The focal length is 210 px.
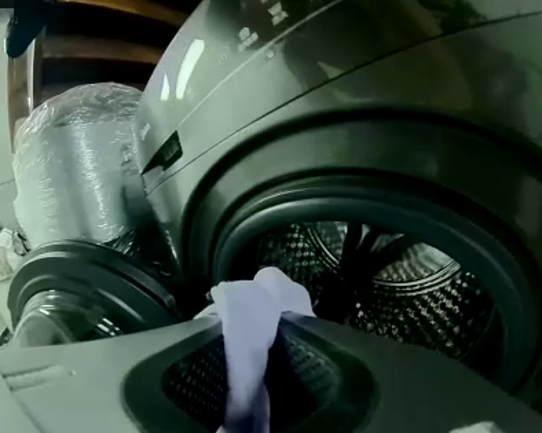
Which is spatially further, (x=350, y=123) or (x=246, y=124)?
(x=246, y=124)

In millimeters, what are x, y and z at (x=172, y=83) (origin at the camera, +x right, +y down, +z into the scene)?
(-101, -139, 179)

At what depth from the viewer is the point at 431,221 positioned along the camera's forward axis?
0.10m

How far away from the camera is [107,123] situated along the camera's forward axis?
0.41 meters

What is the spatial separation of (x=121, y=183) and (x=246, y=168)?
421 mm

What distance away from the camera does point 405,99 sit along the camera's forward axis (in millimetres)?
87

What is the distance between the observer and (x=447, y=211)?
9.6 cm

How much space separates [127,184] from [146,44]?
47.49 inches

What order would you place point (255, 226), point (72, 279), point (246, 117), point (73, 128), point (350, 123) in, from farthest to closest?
point (73, 128) → point (72, 279) → point (255, 226) → point (246, 117) → point (350, 123)

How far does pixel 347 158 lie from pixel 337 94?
0.04 meters

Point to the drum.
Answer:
(400,275)

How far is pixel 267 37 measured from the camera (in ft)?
0.36

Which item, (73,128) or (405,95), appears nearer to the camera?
(405,95)

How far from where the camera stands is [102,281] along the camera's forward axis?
10.20 inches

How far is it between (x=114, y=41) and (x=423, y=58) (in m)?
1.49

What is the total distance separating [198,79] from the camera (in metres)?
0.15

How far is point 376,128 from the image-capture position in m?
0.10

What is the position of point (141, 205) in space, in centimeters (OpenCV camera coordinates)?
(-31.6, -2.6, 45.3)
